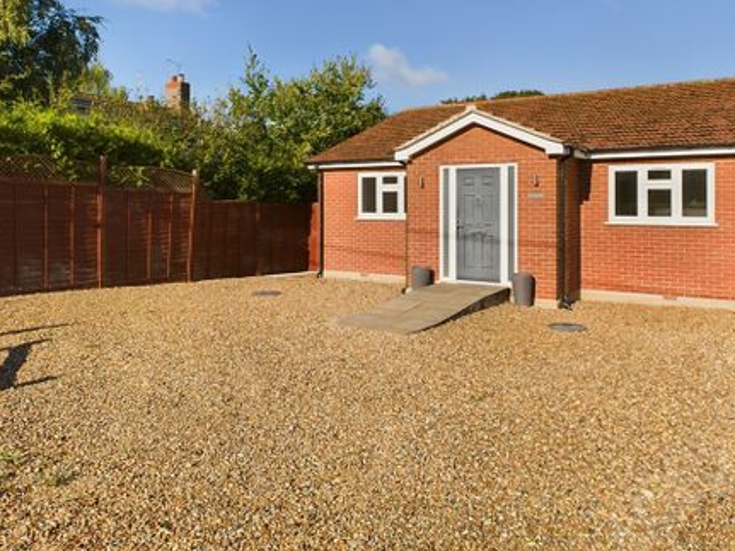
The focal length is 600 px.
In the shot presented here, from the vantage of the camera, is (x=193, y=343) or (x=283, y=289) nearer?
(x=193, y=343)

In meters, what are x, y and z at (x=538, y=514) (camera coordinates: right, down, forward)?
(1.03, 1.43, 3.59)

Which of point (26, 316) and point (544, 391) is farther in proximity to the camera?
point (26, 316)

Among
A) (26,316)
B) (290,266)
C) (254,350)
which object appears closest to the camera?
(254,350)

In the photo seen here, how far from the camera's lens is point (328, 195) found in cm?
1599

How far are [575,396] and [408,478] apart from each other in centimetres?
241

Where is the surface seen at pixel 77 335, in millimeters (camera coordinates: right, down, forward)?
(-3954, 802, 8722)

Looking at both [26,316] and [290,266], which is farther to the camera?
[290,266]

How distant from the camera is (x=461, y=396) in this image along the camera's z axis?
5877mm

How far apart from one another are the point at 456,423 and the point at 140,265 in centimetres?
1077

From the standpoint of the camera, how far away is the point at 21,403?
5839mm

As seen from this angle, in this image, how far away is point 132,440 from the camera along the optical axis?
493cm

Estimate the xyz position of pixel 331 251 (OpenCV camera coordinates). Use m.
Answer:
(-0.91, -0.65, 16.02)

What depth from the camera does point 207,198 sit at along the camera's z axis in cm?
1593

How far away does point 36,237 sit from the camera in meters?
12.0

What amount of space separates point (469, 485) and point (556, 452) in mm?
883

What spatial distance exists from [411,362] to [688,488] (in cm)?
370

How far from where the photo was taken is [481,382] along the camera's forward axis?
631 centimetres

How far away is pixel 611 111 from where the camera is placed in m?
13.1

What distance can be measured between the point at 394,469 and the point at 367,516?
0.66 metres

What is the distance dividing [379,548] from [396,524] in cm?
26

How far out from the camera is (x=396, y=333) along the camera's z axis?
8.76 meters

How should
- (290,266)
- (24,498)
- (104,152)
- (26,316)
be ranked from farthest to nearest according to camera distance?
(290,266) > (104,152) > (26,316) > (24,498)
